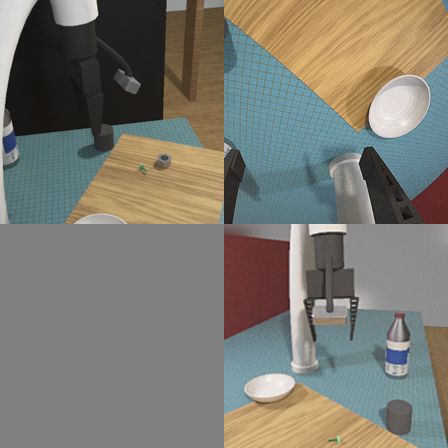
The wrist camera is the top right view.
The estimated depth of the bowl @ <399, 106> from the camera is 30.9cm.
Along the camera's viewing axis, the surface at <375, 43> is 23.8cm out.
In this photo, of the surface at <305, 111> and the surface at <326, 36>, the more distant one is the surface at <305, 111>.
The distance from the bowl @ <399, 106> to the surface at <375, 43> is 13.4cm.
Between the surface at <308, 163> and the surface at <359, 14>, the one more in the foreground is the surface at <359, 14>.
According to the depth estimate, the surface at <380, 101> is 29.4cm from the camera.
